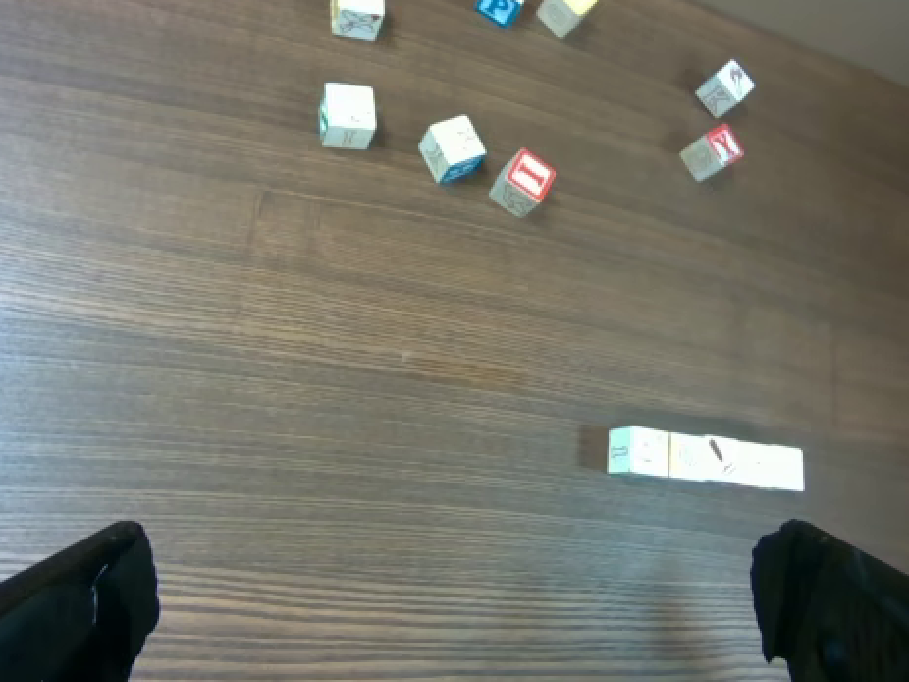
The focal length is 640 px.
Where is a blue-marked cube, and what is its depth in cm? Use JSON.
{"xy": [450, 148], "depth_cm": 42.0}
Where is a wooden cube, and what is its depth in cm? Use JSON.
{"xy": [358, 4], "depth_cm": 42.1}
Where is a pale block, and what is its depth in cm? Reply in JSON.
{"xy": [350, 111], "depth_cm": 40.0}
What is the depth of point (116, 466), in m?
0.334
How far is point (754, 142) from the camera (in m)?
0.574
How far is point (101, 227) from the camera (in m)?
0.359
